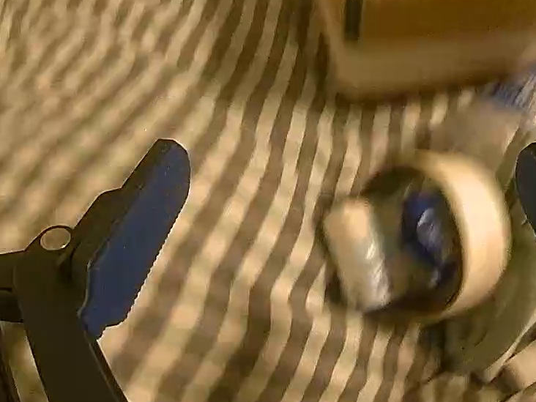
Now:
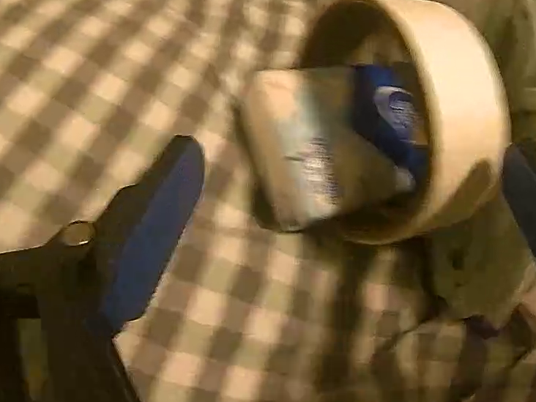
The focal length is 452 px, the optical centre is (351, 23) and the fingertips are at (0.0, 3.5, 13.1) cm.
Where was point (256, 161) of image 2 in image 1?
[333, 264]
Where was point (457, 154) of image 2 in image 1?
[476, 271]
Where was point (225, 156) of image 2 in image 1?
[312, 260]
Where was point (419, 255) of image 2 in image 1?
[437, 329]
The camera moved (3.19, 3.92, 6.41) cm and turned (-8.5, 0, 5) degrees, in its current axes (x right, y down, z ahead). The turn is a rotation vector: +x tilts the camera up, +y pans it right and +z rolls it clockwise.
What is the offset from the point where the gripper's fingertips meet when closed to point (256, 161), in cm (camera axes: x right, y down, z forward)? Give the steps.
Same point in image 1: (333, 264)
Lens distortion: large, but it mostly cancels out here
Without the rotation = (333, 264) rotated by (8.5, 0, -5) degrees = (351, 184)
Shift in x = 351 - 256 = 95 px
Pixels from centre = 351 - 351 = 0 px
Depth = (focal length * move right - pixels from centre * move ahead) / shift = (452 * 3.19 - 0 * 6.41) / 95 = (1441.88 - 0) / 95 = 1441.88 / 95 = 15.2 cm
Right of the camera: about -3.3 cm
Down from the camera: about 4.9 cm
From the fingertips = (right, down, depth) - fingertips = (-3.3, 4.9, 15.2) - (0.0, 3.5, 13.1) = (-3.3, 1.4, 2.1) cm
Would closing now pinch that exact spot? no
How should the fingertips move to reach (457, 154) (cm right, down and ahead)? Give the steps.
Same point in image 1: (476, 271)
Lens distortion: too large to triangulate
Estimated depth: about 11.2 cm
Right of the camera: about 2.8 cm
Down from the camera: about 3.4 cm
From the fingertips = (right, down, depth) - fingertips = (2.8, 3.4, 11.2) - (0.0, 3.5, 13.1) = (2.8, -0.1, -1.9) cm
Would closing now pinch that exact spot? maybe
